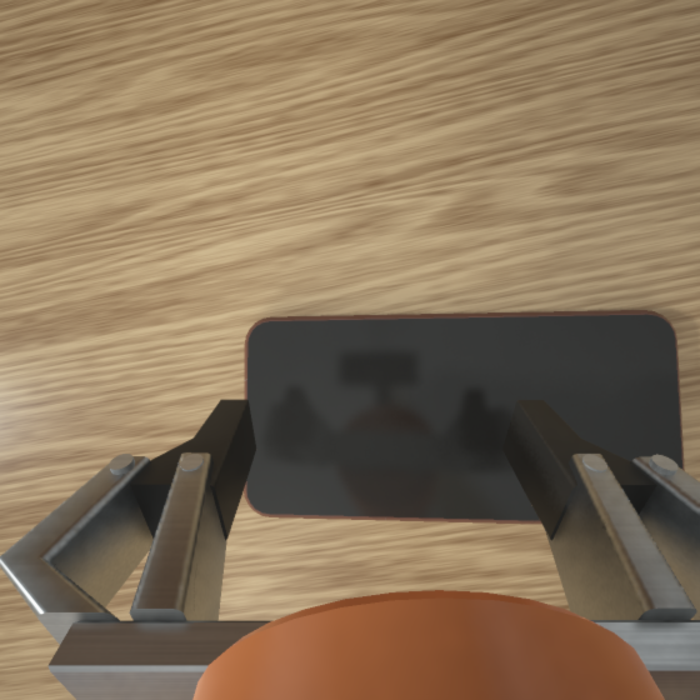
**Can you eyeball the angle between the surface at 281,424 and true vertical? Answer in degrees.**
90°

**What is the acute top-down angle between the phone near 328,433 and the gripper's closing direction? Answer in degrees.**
1°

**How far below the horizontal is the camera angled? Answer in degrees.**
85°

